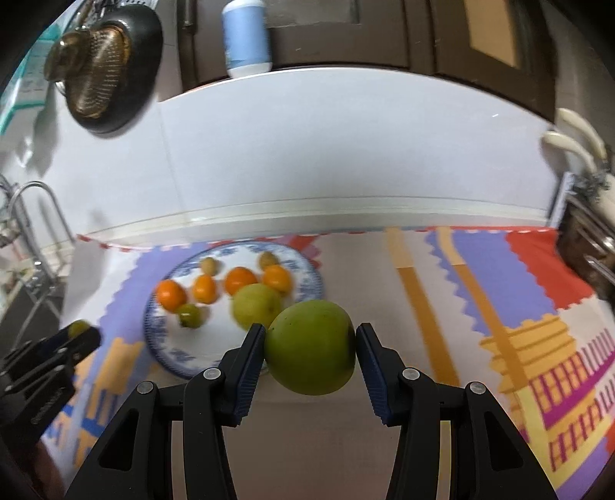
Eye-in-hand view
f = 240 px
Query: At which pixel can you see a large green fruit, and how far away, in cm?
Result: [310, 348], 9.6 cm
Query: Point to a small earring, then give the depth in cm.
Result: No small earring visible.
Query: Find a yellow-green fruit. Give the pixel, then the depth in cm.
Result: [253, 305], 20.6 cm
